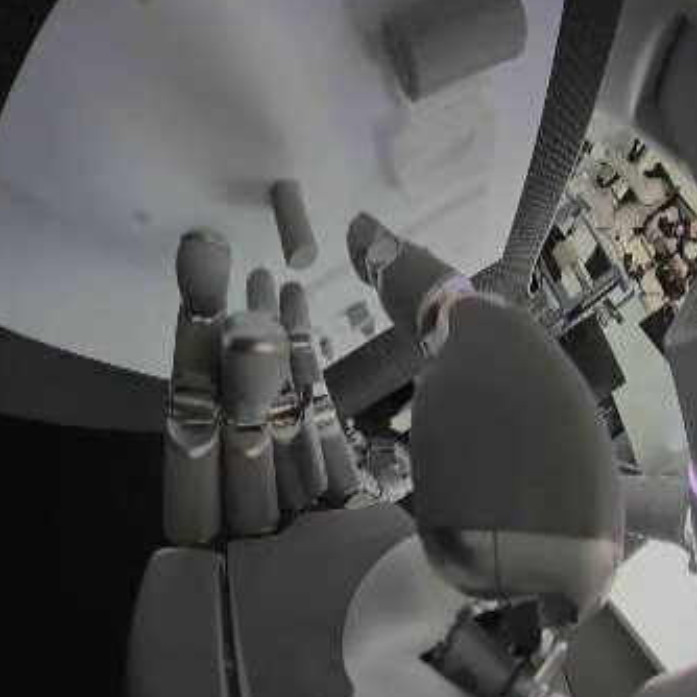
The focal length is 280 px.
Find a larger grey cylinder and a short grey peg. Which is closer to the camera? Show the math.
Larger grey cylinder: pixel (455, 36), depth: about 8.5 cm
Short grey peg: pixel (295, 224), depth: about 12.2 cm
Compare the depths: 8.5 < 12.2
Answer: larger grey cylinder
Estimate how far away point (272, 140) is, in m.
0.114
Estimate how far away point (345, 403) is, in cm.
62.5
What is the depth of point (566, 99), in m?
0.168
